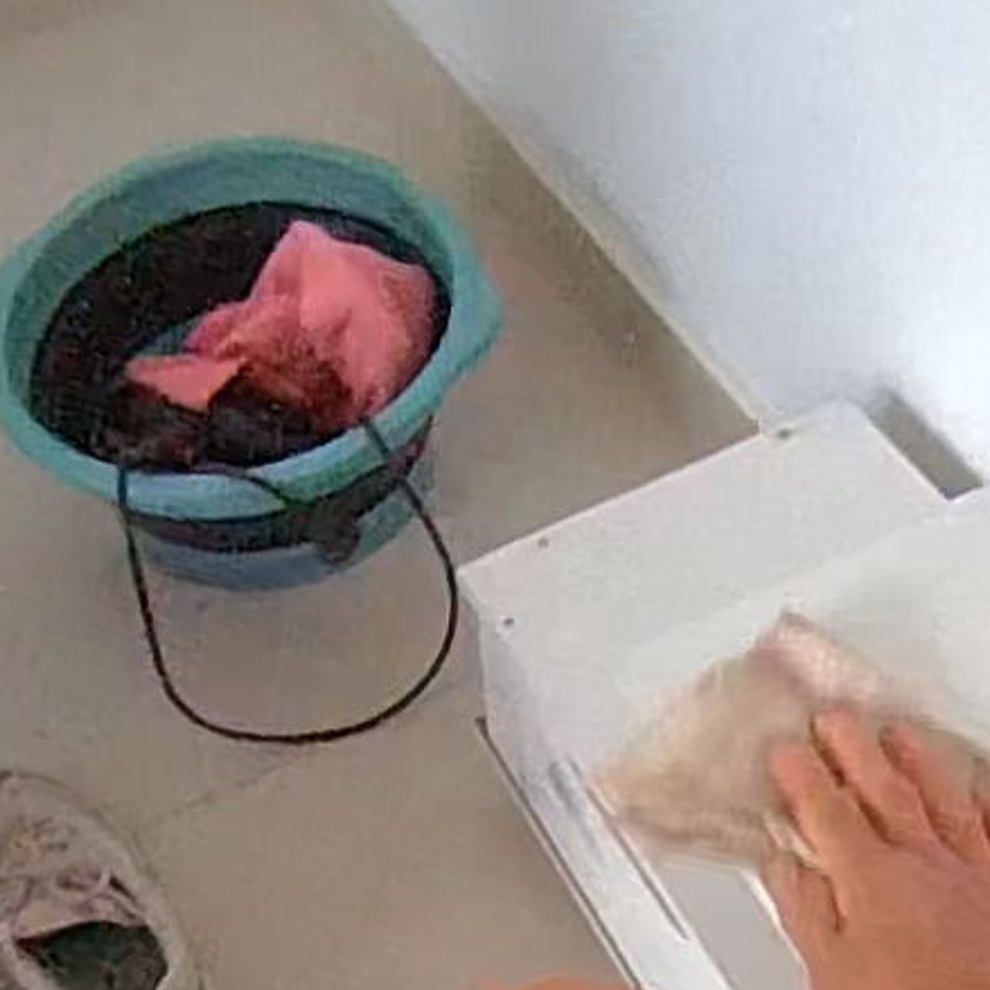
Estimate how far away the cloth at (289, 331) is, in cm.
102.6
